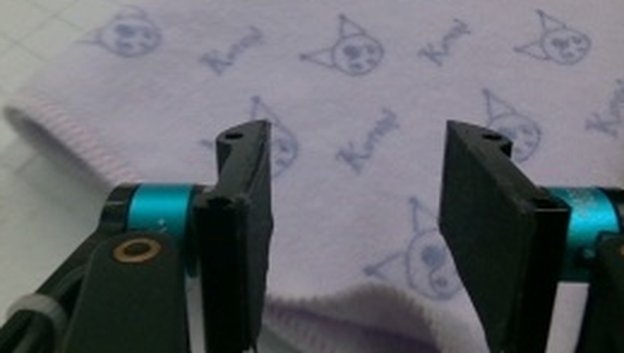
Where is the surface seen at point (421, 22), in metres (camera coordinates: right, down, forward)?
(0.044, -0.062, 0.205)

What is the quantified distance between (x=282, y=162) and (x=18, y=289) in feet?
0.28

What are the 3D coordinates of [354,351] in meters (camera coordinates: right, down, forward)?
(0.010, 0.040, 0.123)

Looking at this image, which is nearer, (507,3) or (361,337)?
(361,337)

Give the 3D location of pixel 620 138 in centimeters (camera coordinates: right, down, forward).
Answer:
(11.0, -1.4, 18.6)

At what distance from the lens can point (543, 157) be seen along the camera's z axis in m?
0.18

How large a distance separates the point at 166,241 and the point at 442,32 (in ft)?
0.54

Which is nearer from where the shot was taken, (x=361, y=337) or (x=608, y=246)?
(x=608, y=246)

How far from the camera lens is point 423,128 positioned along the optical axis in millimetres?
179

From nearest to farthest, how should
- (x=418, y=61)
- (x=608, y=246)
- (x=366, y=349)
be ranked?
(x=608, y=246) < (x=366, y=349) < (x=418, y=61)

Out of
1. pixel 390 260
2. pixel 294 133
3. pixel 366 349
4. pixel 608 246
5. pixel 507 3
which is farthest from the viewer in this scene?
pixel 507 3

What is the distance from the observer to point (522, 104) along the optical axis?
0.19 metres

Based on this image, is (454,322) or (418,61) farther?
(418,61)

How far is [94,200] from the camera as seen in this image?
0.17m

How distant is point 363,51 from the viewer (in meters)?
0.19

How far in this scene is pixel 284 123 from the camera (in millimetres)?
175

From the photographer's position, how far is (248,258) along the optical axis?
0.249 ft

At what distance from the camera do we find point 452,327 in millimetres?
128

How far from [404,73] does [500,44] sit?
4.6 centimetres

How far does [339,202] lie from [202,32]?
0.08m

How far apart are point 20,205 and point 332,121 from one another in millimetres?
103

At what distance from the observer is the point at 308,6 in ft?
0.67

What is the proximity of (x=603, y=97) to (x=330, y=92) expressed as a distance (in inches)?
3.98
